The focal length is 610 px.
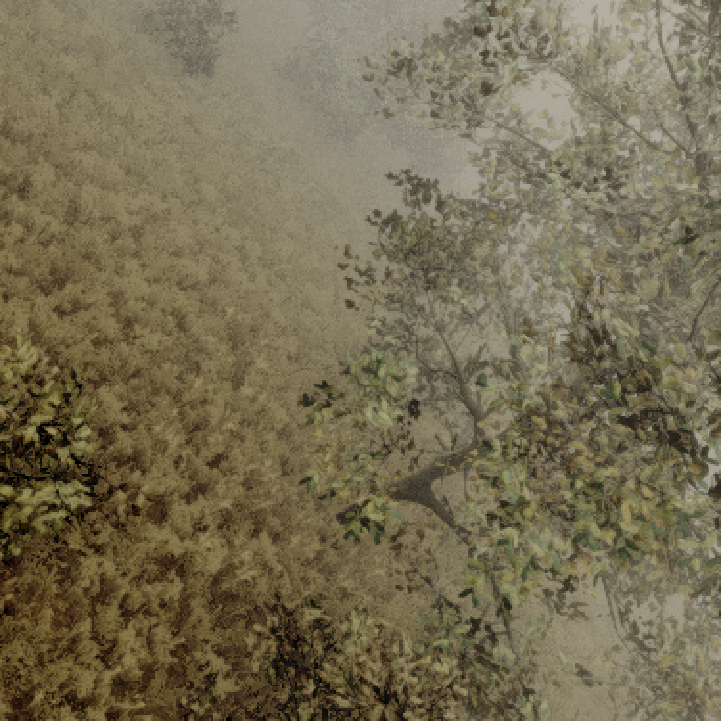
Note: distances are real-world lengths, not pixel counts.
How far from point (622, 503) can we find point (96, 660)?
551 centimetres

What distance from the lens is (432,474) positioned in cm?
1091

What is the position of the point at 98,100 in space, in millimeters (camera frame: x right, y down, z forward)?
(-6419, -6385, 14160)

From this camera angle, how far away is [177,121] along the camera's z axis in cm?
1631

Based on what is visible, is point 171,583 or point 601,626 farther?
point 601,626

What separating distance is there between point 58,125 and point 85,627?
9.77 metres

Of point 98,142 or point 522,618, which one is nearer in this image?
point 98,142

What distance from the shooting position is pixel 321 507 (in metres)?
11.8

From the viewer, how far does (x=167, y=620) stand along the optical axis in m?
8.23

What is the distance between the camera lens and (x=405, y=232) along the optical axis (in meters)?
8.31

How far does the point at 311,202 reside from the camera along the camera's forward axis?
2142 centimetres

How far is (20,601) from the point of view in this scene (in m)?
6.99

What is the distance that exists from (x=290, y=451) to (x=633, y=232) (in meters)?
7.27

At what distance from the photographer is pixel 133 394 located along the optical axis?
9.66 m

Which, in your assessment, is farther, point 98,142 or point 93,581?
point 98,142

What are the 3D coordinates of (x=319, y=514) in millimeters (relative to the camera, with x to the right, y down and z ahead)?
(-786, 2763, 11607)

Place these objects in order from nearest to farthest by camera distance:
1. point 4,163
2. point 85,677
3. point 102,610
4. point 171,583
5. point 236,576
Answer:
point 85,677 < point 102,610 < point 171,583 < point 236,576 < point 4,163

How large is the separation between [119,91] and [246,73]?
10.8 m

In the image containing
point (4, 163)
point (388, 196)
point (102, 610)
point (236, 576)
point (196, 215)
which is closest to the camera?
point (102, 610)

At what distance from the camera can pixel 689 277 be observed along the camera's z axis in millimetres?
6981

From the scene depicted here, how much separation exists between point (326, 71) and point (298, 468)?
72.1 feet

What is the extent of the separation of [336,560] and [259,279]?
665 centimetres

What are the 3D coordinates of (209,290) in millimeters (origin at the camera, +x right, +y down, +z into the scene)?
(-3238, -1546, 12900)
